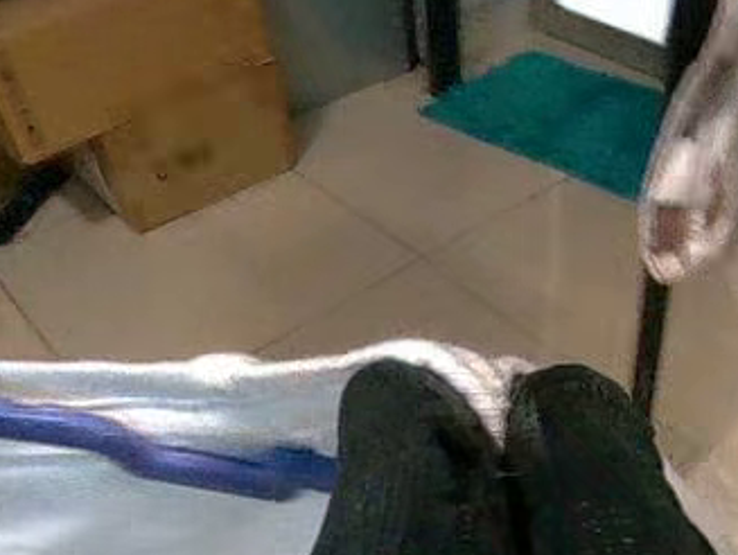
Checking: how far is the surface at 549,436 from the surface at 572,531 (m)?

0.014 metres

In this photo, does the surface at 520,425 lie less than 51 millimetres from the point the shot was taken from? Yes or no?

No

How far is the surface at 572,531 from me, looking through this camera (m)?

0.066 metres

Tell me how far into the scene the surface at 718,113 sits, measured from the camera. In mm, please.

555 millimetres

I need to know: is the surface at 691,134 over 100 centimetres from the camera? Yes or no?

No

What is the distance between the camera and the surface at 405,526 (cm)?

6.6 centimetres

